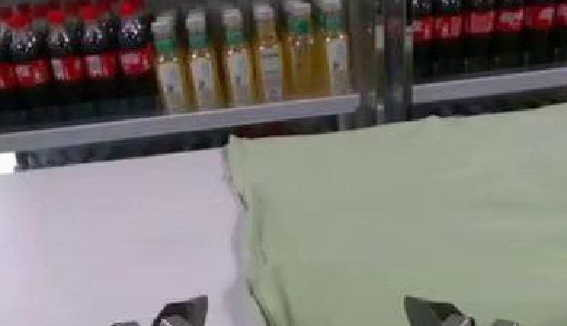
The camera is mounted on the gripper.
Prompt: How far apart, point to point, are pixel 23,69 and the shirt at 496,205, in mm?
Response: about 944 millimeters

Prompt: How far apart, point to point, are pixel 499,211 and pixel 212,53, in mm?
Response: about 779 millimeters

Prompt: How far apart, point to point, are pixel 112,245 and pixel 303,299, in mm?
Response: about 180 millimeters

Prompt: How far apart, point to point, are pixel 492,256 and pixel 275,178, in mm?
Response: about 224 millimeters

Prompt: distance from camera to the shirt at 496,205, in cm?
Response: about 39.7 centimeters

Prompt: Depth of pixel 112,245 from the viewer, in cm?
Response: about 39.0 centimeters

